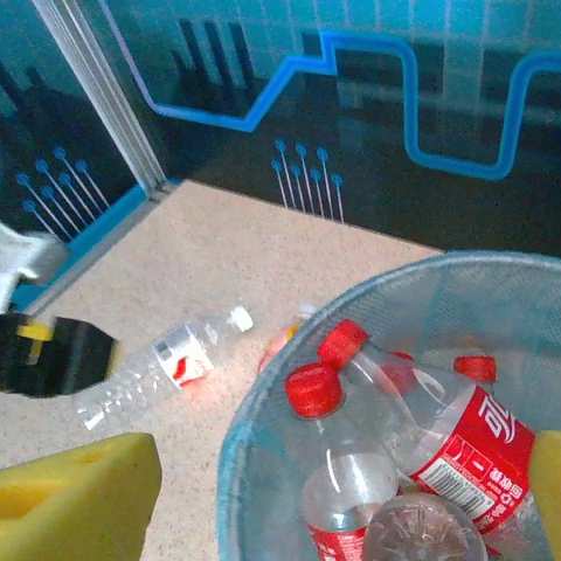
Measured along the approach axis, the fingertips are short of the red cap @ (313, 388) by 5 in.
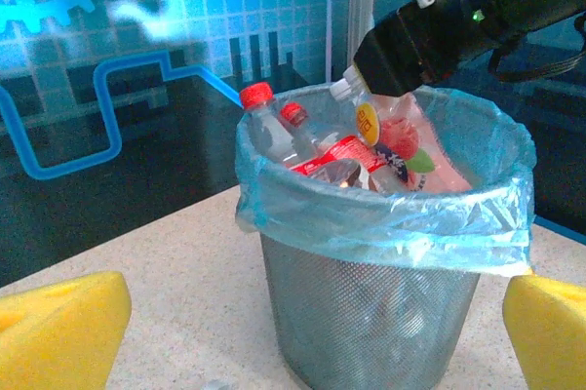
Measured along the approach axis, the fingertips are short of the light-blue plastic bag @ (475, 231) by 5 in.
